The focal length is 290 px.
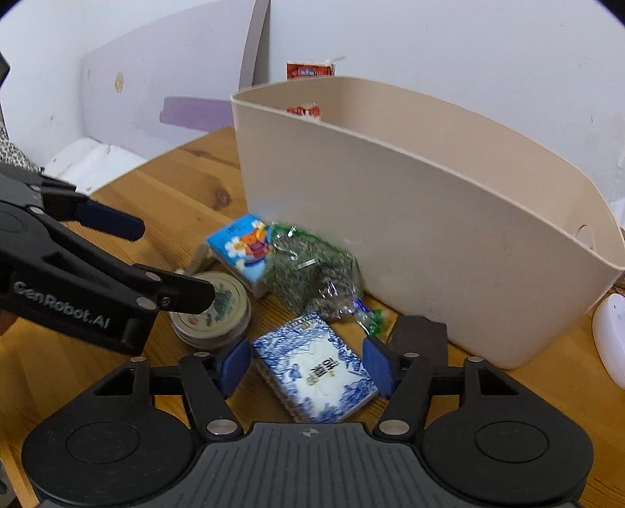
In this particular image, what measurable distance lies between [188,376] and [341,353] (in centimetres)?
9.7

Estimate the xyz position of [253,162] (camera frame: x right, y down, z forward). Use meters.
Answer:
(-0.044, -0.081, 0.199)

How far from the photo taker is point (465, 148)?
0.860ft

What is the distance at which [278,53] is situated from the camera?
1.780ft

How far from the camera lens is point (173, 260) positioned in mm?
230

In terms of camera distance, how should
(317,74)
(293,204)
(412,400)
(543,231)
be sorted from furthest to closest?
(317,74), (293,204), (543,231), (412,400)

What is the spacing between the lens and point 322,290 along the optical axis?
18.2 centimetres

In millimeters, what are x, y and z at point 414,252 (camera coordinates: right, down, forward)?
(55, -11, 151)

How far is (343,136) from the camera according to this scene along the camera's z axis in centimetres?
13.2

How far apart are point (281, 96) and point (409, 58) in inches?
14.07

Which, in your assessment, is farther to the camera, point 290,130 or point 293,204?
point 293,204

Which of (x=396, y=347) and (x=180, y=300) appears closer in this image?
(x=180, y=300)

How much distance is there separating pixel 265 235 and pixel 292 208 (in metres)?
0.04

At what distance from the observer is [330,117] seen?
304 mm

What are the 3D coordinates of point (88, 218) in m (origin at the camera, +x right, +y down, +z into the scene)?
(-0.144, -0.035, 0.144)

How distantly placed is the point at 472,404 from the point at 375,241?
0.385ft

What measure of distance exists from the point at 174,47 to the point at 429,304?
926mm

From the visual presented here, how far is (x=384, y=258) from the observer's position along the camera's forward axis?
16.9 centimetres

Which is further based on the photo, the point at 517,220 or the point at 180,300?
the point at 180,300

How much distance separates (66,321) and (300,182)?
0.487ft

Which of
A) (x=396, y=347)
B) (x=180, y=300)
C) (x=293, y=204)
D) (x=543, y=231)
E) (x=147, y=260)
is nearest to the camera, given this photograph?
(x=543, y=231)

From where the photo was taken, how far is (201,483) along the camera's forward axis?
0.127ft

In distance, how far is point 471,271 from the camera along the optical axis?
0.13 m
